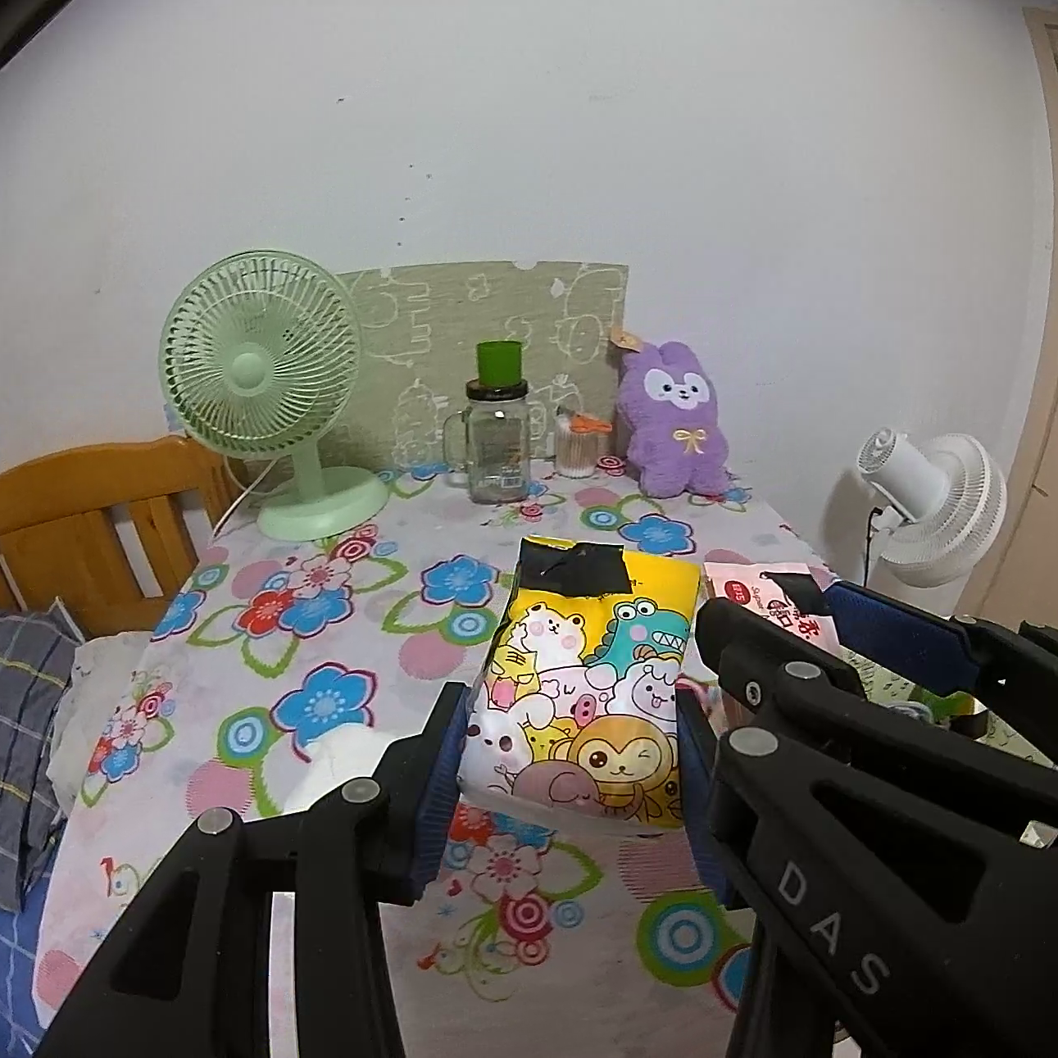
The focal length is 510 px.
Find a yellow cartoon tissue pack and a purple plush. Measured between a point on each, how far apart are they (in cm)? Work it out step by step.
Yellow cartoon tissue pack: at (570, 723), depth ≈ 10.8 cm
Purple plush: at (666, 397), depth ≈ 61.3 cm
Difference in the image plane ≈ 28.1 cm
Depth difference = 61.3 - 10.8 = 50.5 cm
Straight-line distance = √(difference in the image plane² + depth difference²) = √(28.1² + 50.5²) = 57.8 cm
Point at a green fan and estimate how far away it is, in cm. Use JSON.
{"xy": [261, 338], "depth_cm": 36.3}
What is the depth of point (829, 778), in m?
0.06
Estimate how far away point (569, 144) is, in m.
0.49
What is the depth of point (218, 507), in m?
0.62
